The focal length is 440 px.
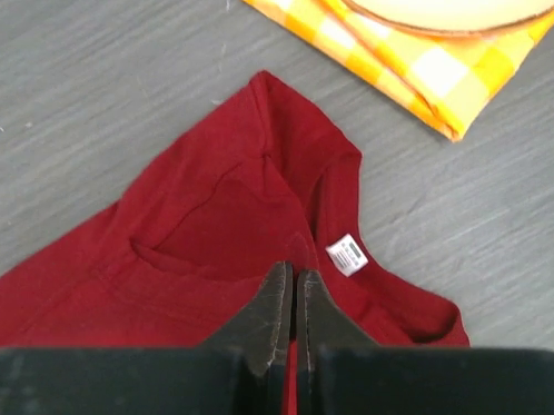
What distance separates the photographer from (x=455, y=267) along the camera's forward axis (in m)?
0.299

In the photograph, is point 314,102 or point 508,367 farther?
point 314,102

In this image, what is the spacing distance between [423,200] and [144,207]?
0.195 meters

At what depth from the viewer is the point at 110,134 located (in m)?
0.329

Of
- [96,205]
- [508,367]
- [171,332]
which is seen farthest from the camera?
[96,205]

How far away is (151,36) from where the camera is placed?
0.328 m

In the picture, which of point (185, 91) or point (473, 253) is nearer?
point (473, 253)

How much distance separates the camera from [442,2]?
0.285 metres

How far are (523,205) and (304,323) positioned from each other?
26.3 cm

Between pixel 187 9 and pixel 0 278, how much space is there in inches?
9.48

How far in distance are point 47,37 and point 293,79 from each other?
18.7cm

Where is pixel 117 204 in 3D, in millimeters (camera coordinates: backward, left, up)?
(-316, 113, 2)

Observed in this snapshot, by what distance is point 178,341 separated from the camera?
30.0cm

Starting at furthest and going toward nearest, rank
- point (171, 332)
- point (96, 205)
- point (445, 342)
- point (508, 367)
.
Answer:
1. point (96, 205)
2. point (171, 332)
3. point (445, 342)
4. point (508, 367)

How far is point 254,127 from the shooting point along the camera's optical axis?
30.1 cm

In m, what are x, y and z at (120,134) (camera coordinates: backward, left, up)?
(-0.329, 0.114, 0.054)

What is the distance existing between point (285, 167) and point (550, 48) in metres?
0.204

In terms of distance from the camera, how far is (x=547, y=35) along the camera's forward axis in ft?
0.975

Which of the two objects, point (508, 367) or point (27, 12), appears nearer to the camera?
point (508, 367)

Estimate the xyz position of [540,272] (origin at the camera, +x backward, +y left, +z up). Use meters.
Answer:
(-0.292, -0.185, -0.045)

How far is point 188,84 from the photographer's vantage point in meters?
0.324

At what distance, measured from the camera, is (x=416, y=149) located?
30.4cm

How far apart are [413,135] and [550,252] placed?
126mm
